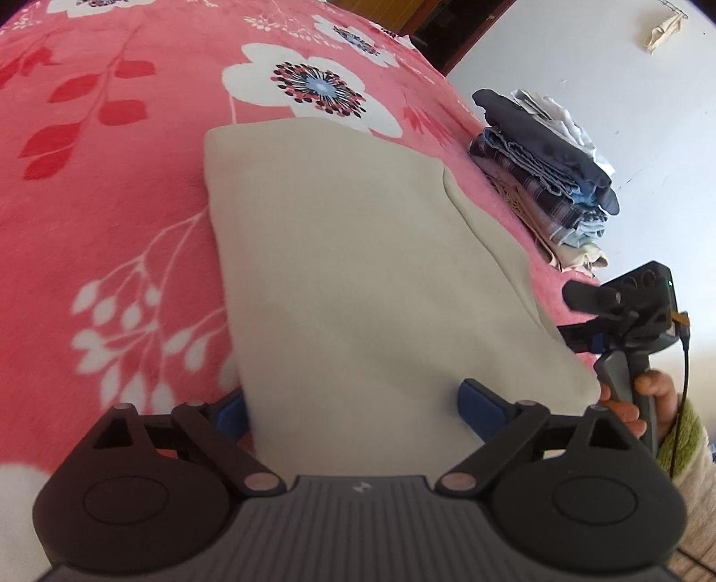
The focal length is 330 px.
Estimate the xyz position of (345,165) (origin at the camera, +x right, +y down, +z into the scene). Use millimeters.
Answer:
(-9, -86, 189)

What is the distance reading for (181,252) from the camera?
162 mm

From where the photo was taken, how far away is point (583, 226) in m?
0.441

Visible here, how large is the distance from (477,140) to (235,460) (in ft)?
1.874

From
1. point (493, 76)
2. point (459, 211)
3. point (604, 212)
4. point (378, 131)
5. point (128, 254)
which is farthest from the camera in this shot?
point (493, 76)

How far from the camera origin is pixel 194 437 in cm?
7.3

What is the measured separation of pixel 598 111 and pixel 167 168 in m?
1.695

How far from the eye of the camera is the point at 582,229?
0.447 metres

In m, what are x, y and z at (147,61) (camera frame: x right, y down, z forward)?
(-0.228, -0.262, 0.226)

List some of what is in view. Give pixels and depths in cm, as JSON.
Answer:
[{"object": "red floral bedspread", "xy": [112, 202], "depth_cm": 15.1}]

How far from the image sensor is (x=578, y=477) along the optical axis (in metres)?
0.054

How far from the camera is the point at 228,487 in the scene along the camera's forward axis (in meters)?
0.061

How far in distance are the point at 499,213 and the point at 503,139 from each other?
122 mm

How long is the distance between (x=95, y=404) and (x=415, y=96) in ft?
2.185

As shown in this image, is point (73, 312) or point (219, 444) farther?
point (73, 312)

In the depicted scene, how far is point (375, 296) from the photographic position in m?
0.157

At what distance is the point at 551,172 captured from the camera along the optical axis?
403 millimetres
